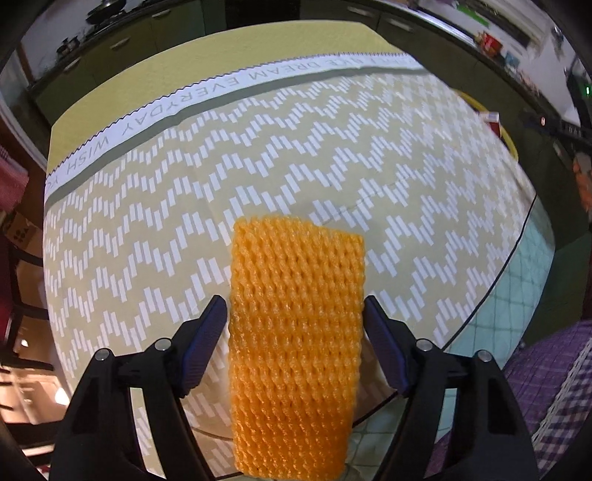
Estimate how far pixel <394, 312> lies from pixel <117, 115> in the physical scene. About 33.7 centimetres, straight-line.
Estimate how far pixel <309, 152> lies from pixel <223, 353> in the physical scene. About 14.5 centimetres, straight-line.
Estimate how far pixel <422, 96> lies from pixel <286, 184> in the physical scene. About 23.7 centimetres, straight-line.
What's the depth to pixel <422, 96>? Depth: 21.5 centimetres.
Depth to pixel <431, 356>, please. Looks like 6.2 centimetres.
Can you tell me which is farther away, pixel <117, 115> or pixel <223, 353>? I'd go with pixel <117, 115>.
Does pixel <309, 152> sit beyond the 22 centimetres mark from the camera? no
